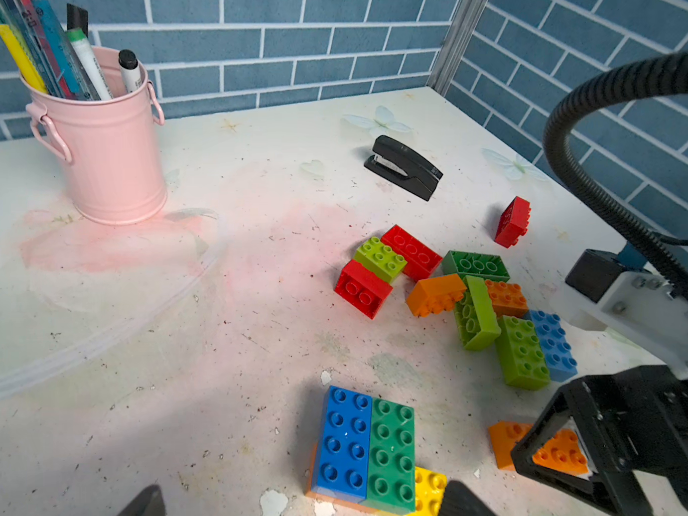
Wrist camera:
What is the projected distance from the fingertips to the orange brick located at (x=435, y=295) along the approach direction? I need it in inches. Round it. about 9 in
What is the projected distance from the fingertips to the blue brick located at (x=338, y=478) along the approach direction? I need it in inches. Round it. about 3 in
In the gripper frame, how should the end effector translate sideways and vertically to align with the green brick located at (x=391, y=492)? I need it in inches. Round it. 2 in right and 4 in down
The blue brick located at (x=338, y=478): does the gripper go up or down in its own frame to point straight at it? down
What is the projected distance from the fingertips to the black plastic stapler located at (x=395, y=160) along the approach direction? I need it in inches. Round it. about 16 in
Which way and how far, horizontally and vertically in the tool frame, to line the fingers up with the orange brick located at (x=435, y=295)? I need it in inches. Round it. 5 in right and 2 in down
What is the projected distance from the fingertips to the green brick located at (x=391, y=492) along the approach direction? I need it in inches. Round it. about 3 in
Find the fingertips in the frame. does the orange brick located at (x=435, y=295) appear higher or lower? higher
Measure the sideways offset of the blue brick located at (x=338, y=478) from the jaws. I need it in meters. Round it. 0.02 m right
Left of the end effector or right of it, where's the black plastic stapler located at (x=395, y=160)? right
